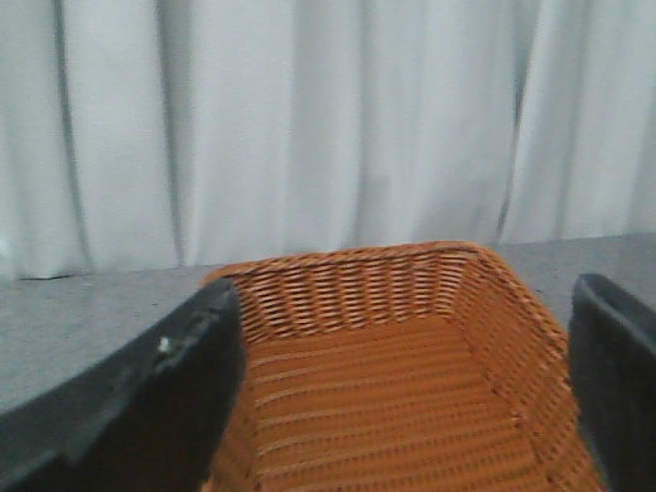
Only counting the approach direction, the brown basket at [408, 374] is forward of the fingertip plane by 28.0 cm.
Lining my fingers up with the brown basket takes a sideways move of 0.7 cm right.
